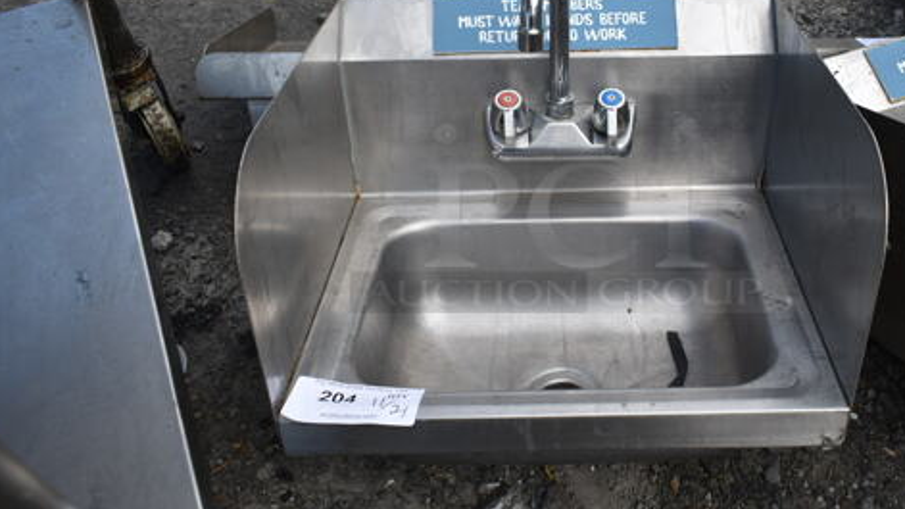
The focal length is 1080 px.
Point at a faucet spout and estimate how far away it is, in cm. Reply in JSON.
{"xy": [535, 27], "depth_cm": 85.9}
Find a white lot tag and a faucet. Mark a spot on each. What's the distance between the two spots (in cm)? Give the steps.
White lot tag: at (350, 404), depth: about 84.9 cm
Faucet: at (558, 110), depth: about 101.4 cm
Offset in the image plane: about 29.6 cm
Depth offset = 101.4 - 84.9 = 16.5 cm
Total distance = sqrt(offset in the image plane^2 + depth offset^2) = sqrt(29.6^2 + 16.5^2) = 33.9 cm
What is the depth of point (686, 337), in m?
1.11
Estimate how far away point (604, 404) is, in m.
0.86
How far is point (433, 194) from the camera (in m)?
1.13
